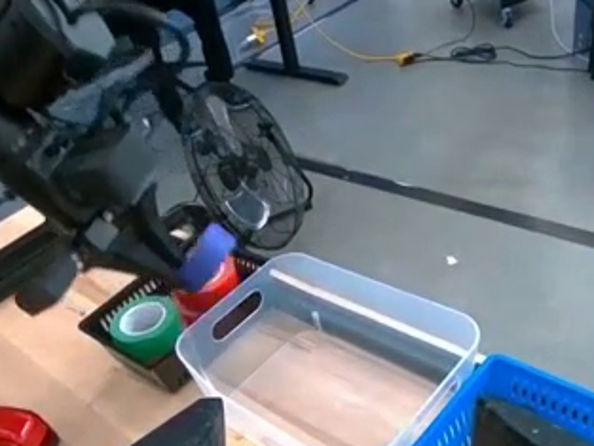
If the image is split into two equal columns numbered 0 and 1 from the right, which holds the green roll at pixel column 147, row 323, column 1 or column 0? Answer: column 1
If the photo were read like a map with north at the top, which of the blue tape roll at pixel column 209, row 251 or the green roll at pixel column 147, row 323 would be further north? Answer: the blue tape roll
